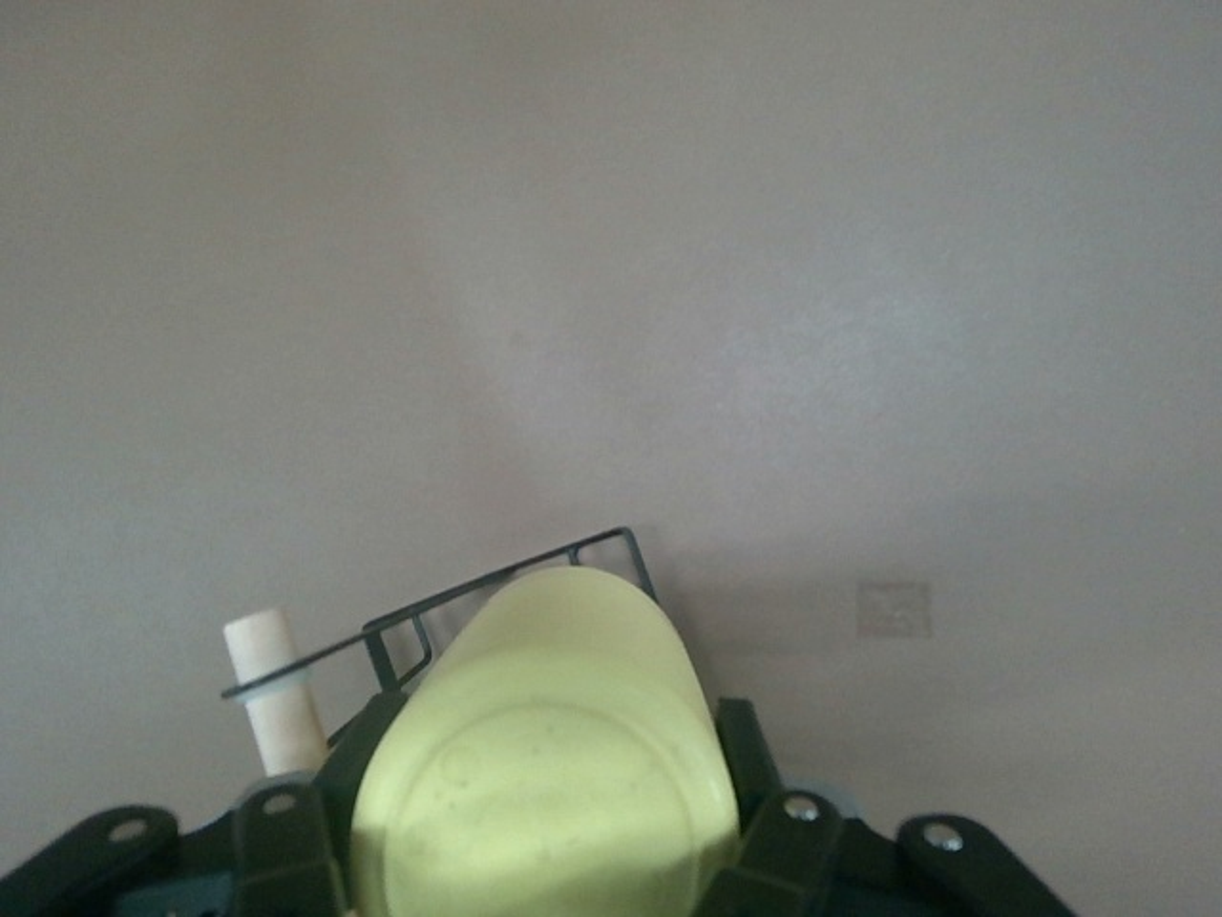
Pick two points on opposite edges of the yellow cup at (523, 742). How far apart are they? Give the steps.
Real span: about 5.4 cm
Edges: (382, 742), (716, 742)
Apparent span = 716 - 382 = 334 px
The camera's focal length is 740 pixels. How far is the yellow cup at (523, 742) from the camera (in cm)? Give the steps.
Distance from the camera = focal length * real span / apparent span = 740 * 5.4 / 334 = 12.0 cm
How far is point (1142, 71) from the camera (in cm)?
29.7
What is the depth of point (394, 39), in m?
0.352
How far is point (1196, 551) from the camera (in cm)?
29.0
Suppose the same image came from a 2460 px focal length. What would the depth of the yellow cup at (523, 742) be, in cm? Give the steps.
Distance from the camera = focal length * real span / apparent span = 2460 * 5.4 / 334 = 39.8 cm
